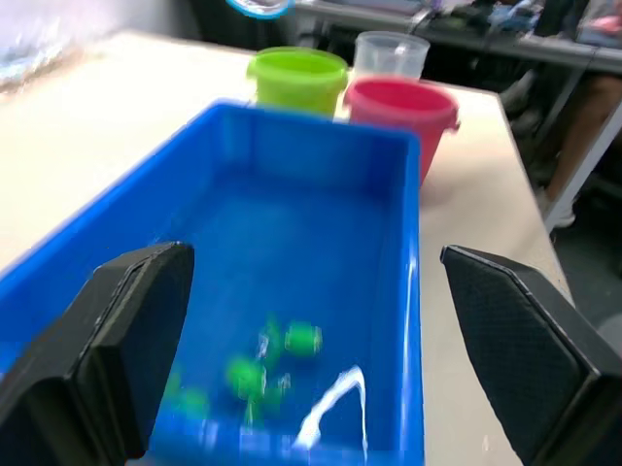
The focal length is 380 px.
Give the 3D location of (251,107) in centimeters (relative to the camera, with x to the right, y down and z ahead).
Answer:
(-5.4, -11.7, 36.1)

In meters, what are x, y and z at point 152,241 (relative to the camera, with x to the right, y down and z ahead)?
(-0.116, 0.008, 0.283)

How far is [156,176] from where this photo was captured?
279 mm

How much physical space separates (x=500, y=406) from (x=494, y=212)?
383 mm

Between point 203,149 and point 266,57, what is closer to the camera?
point 203,149

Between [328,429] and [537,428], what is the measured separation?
0.152 metres

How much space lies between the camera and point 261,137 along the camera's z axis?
1.203ft

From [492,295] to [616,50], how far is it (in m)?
1.349

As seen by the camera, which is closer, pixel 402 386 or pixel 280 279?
pixel 402 386

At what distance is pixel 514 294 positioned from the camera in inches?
2.70

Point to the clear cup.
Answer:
[391,53]

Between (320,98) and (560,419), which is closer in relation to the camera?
(560,419)

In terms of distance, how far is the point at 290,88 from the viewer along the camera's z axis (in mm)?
406

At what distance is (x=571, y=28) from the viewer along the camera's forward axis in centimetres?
108.6

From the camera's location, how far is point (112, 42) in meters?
0.811

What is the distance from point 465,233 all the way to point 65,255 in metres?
0.335

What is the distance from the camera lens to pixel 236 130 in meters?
0.368

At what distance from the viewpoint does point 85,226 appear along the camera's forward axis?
0.716 feet
